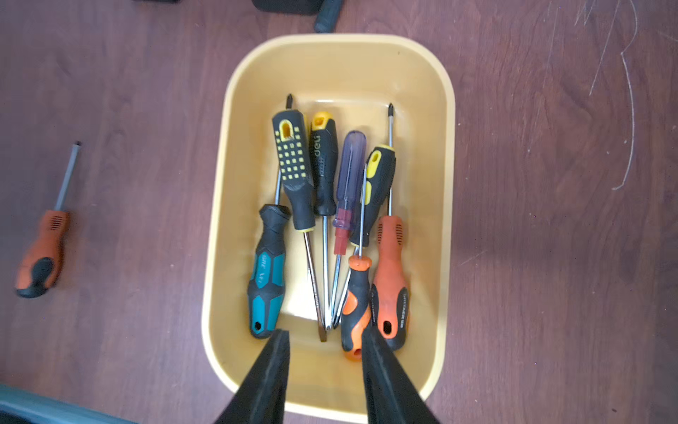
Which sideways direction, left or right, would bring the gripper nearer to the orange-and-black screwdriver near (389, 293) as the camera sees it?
Right

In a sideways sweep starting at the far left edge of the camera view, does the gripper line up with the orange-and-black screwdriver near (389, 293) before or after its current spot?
After

